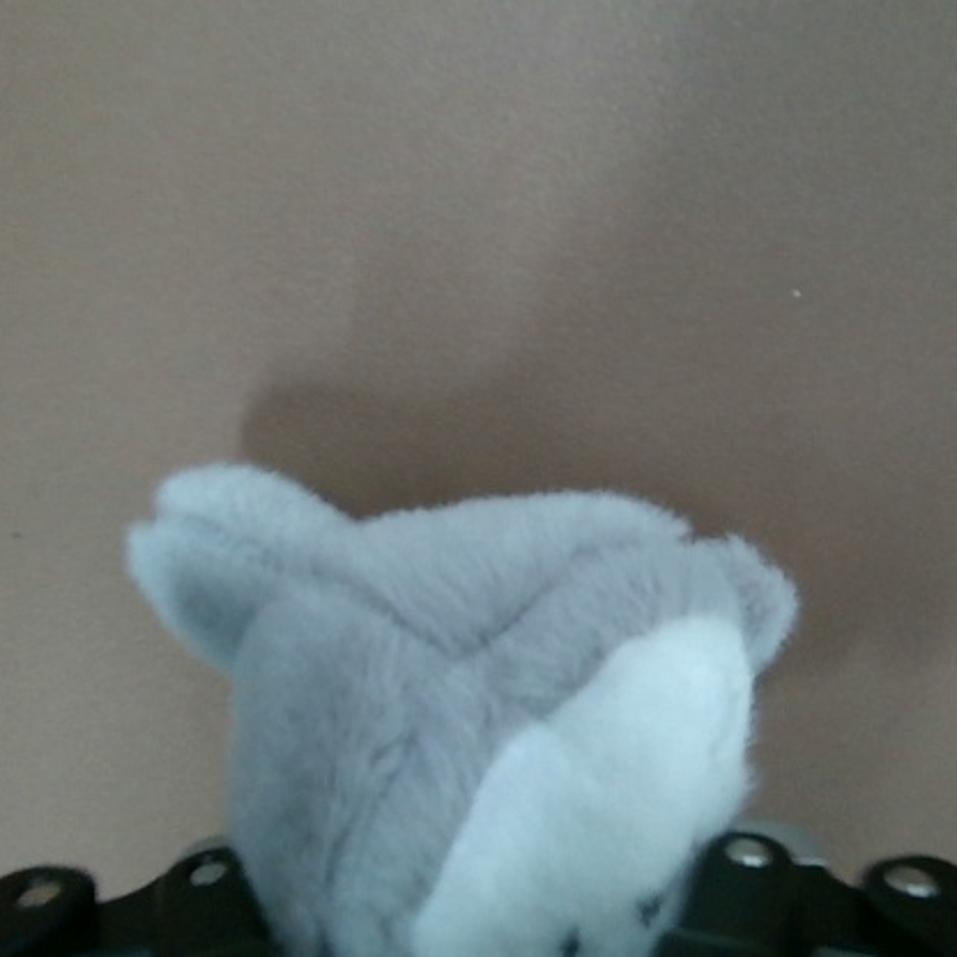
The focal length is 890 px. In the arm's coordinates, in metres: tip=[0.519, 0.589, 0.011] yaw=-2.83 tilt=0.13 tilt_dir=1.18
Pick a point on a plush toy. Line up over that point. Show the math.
Plush toy: pixel (484, 725)
Spot straight below the gripper: (524, 750)
Gap right in the image ~ 0.000 m
Gap up in the image ~ 0.029 m
Image right, in the arm's axes = (cos(yaw), sin(yaw)) = (cos(-2.83), sin(-2.83)) = (-0.952, -0.307)
Image up, in the arm's axes = (-sin(yaw), cos(yaw)) = (0.307, -0.952)
Move = gap right * image right + gap up * image up = 0.000 * (-0.952, -0.307) + 0.029 * (0.307, -0.952) = (0.009, -0.028) m
Goal = tip + move = (0.519, 0.589) + (0.009, -0.028) = (0.528, 0.561) m
Distance to move = sqrt(0.009**2 + (-0.028)**2) = 0.029 m
Lined up before the move (within 0.02 m)? 0.029 >= 0.02, so no
